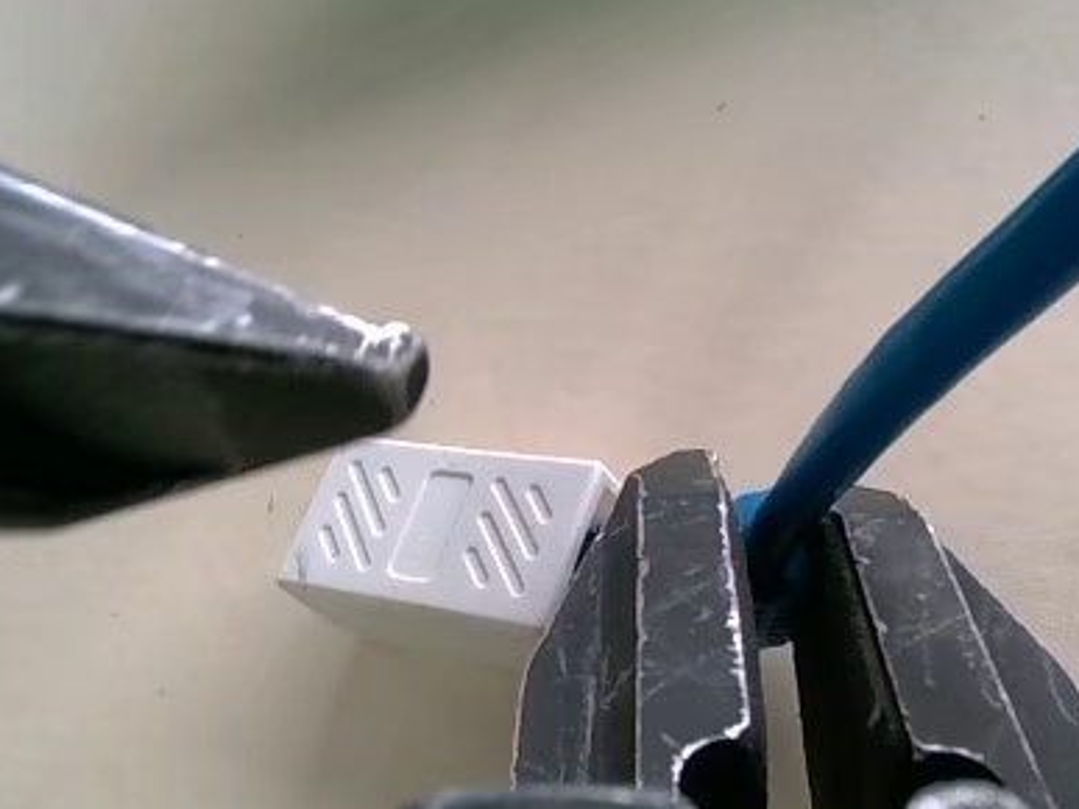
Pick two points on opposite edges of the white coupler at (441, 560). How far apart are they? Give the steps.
True size ≈ 2.4 cm
Edge pixels: (425, 642), (464, 451)
Size in the image = sqrt((464 - 425)^2 + (642 - 451)^2) = 195 px
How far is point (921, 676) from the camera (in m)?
0.068
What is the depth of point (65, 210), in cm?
6.5
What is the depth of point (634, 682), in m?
0.067
